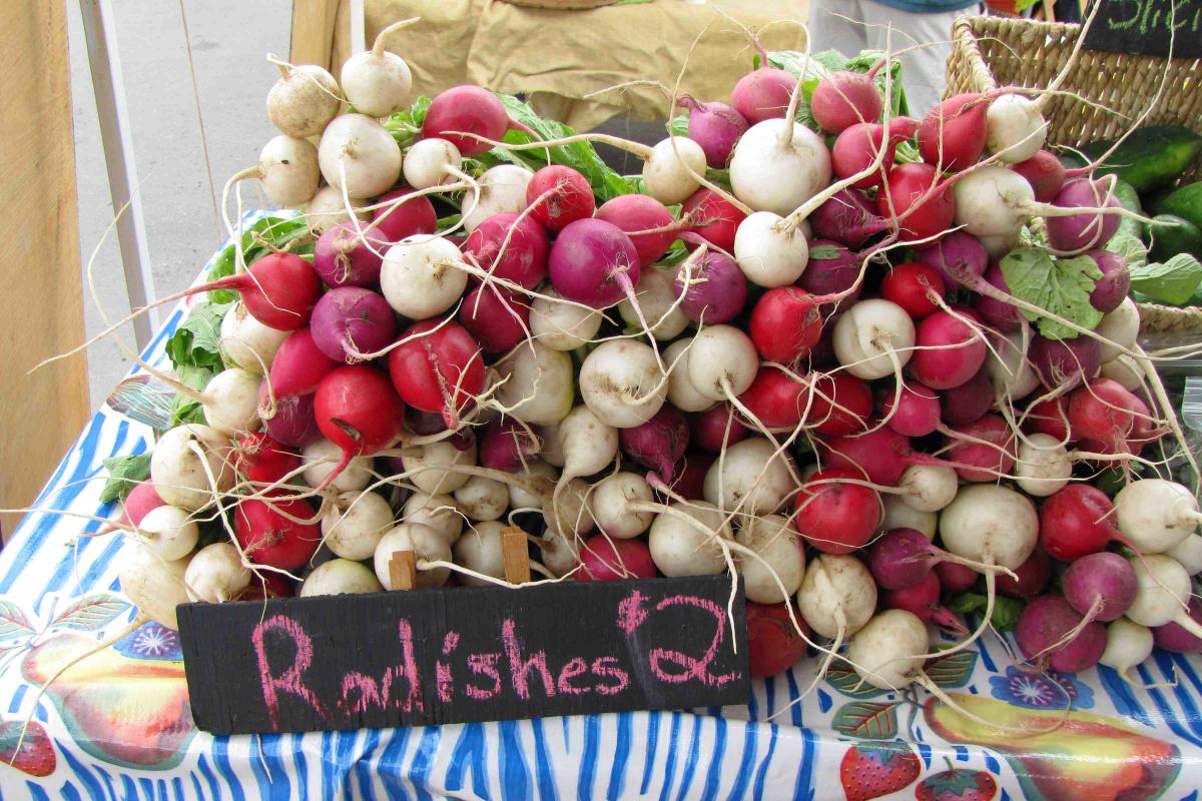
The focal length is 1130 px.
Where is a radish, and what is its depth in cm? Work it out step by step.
Location: (357, 414)
Opposite edges: (325, 488), (366, 367)
Apparent span = √((366 - 325)² + (488 - 367)²) = 128 px
Real span ≈ 5.9 cm
Distance from the camera = focal length × real span / apparent span = 1130 × 5.9 / 128 = 52.1 cm
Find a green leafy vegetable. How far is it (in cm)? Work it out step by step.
Location: (1053, 288)
Opposite edges: (1008, 253), (1099, 322)
Apparent span = √((1099 - 1008)² + (322 - 253)²) = 114 px
Real span ≈ 5.7 cm
Distance from the camera = focal length × real span / apparent span = 1130 × 5.7 / 114 = 56.5 cm
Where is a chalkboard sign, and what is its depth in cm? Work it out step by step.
Location: (462, 654)
Opposite edges: (187, 668), (745, 639)
Apparent span = √((745 - 187)² + (668 - 639)²) = 559 px
Real span ≈ 26.4 cm
Distance from the camera = focal length × real span / apparent span = 1130 × 26.4 / 559 = 53.4 cm
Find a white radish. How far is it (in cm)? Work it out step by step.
Location: (623, 383)
Opposite edges: (599, 344), (645, 421)
Apparent span = √((645 - 599)² + (421 - 344)²) = 90 px
Real span ≈ 4.3 cm
Distance from the camera = focal length × real span / apparent span = 1130 × 4.3 / 90 = 54.0 cm
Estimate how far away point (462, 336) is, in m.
0.532
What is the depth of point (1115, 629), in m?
0.580
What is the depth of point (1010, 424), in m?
0.577
